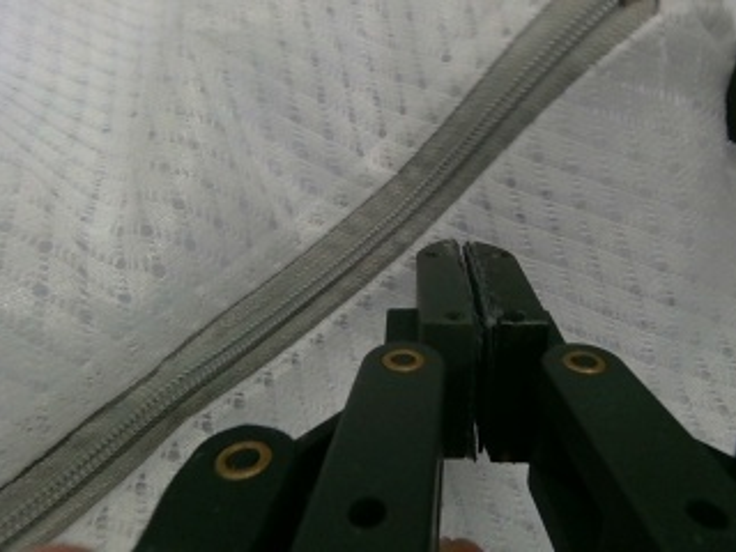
the spot at column 509, row 378 depth from viewpoint - 8 centimeters.
viewer distance to the spot at column 396, row 330 - 9 centimeters.
the spot at column 396, row 456 z distance from camera - 6 centimeters.
